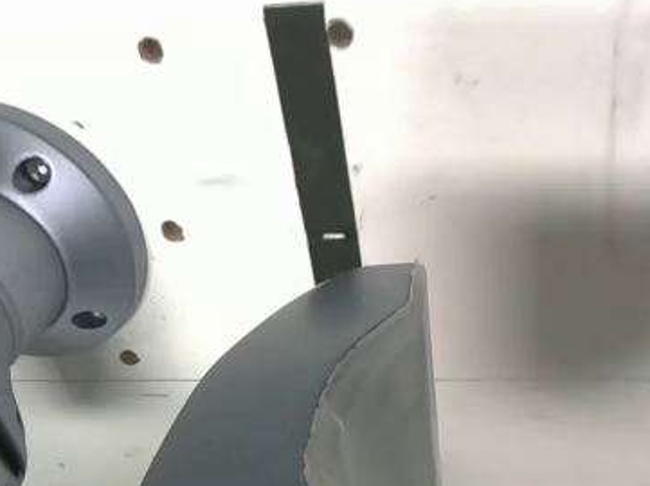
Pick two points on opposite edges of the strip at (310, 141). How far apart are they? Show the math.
Physical size ≈ 1.9 cm
Edges: (289, 145), (342, 136)
Size in the image = √((342 − 289)² + (145 − 136)²) = 54 px
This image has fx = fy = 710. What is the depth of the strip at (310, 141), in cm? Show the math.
Depth = focal length × physical size / size in the image = 710 × 1.9 / 54 = 25.0 cm
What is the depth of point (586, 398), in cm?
30.0
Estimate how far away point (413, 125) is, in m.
0.24
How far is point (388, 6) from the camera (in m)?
0.22
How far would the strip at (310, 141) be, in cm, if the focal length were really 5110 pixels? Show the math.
Depth = focal length × physical size / size in the image = 5110 × 1.9 / 54 = 179.8 cm
